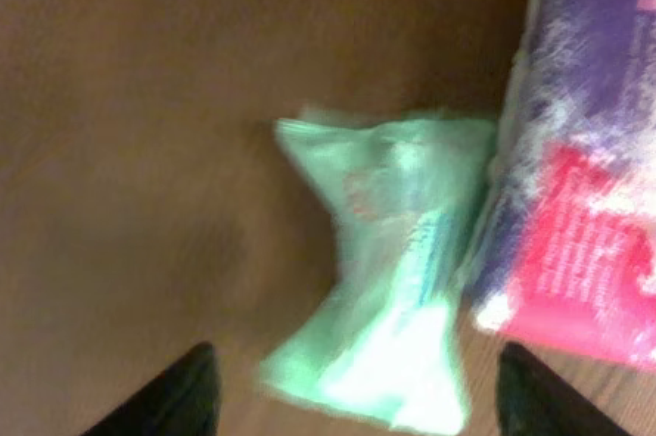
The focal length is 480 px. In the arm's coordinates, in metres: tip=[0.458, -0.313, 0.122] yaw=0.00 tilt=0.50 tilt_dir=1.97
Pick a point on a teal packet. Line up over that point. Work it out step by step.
Teal packet: at (369, 364)
Where the gripper would land: (395, 298)
Gap right in the picture ~ -0.010 m
Gap up in the picture ~ -0.025 m
Picture right, in the arm's axes = (cos(yaw), sin(yaw)) = (cos(0.00), sin(0.00)) = (1.000, 0.000)
Picture up, in the arm's axes = (-sin(yaw), cos(yaw)) = (0.000, 1.000)
Move = gap right * picture right + gap up * picture up = -0.010 * (1.000, 0.000) + (-0.025) * (0.000, 1.000) = (-0.010, -0.025) m
New position = tip + move = (0.458, -0.313) + (-0.010, -0.025) = (0.448, -0.338) m
Length of the move = sqrt((-0.010)**2 + (-0.025)**2) = 0.027 m
Lined up already (within 0.02 m)? 0.027 >= 0.02, so no
